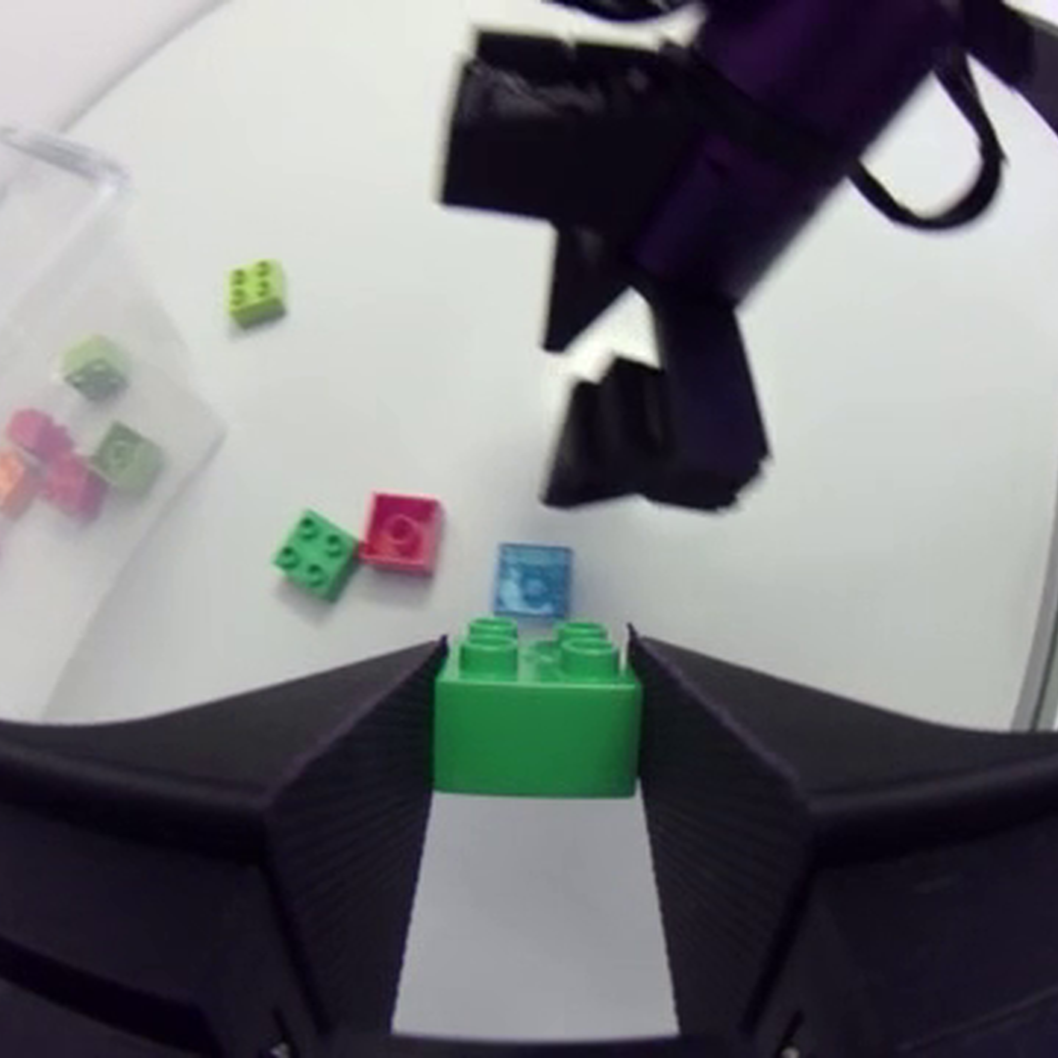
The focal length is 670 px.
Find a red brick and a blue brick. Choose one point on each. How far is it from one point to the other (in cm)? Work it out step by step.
Red brick: at (407, 530), depth ≈ 30.1 cm
Blue brick: at (539, 577), depth ≈ 28.4 cm
Difference across the image ≈ 6.3 cm
Depth difference = 30.1 − 28.4 = 1.7 cm
Distance = √(difference across the image² + depth difference²) = √(6.3² + 1.7²) = 6.5 cm
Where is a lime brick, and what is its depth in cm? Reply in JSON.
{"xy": [260, 289], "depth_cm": 35.0}
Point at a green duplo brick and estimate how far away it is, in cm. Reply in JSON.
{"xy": [539, 709], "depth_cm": 9.3}
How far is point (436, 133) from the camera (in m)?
0.425
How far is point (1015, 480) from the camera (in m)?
0.317
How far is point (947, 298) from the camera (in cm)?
36.5
